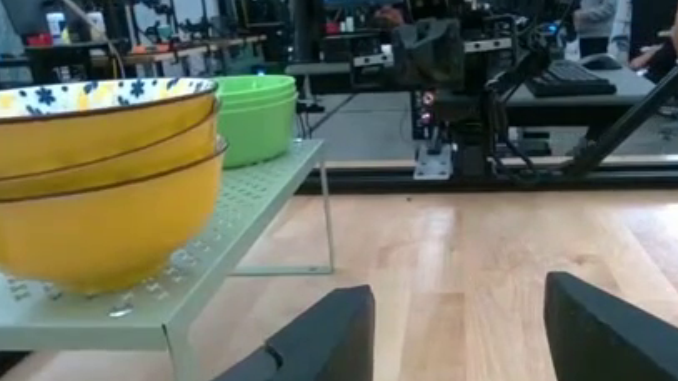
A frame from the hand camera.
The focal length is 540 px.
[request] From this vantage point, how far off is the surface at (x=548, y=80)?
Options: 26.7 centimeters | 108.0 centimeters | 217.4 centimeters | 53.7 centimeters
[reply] 108.0 centimeters
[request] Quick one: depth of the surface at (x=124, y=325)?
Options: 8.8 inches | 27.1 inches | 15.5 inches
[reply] 8.8 inches
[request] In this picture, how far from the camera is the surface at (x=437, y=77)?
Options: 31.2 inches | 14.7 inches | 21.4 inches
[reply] 21.4 inches
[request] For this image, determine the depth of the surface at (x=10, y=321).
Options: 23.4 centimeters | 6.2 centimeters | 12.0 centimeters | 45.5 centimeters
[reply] 23.4 centimeters
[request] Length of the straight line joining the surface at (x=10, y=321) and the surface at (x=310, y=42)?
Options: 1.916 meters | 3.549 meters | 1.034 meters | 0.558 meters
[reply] 1.034 meters
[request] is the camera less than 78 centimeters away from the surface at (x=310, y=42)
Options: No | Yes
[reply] No
